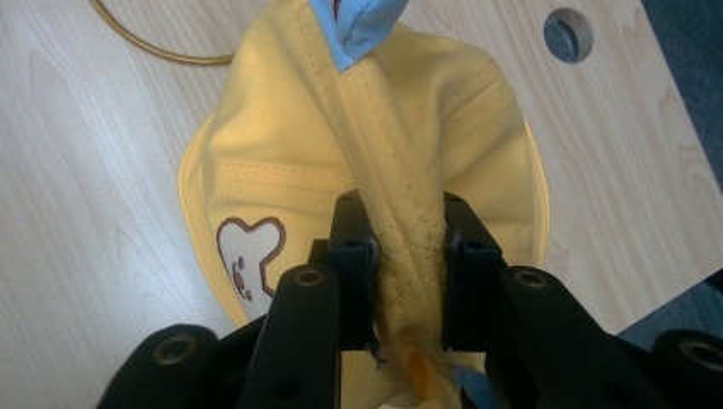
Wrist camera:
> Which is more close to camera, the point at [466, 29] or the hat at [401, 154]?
The hat at [401, 154]
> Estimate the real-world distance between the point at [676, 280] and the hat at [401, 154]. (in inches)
14.8in
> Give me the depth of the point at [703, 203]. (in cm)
34.1cm
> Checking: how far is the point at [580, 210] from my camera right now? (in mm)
316mm
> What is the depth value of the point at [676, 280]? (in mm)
331mm
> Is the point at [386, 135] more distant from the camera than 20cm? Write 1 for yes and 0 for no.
0
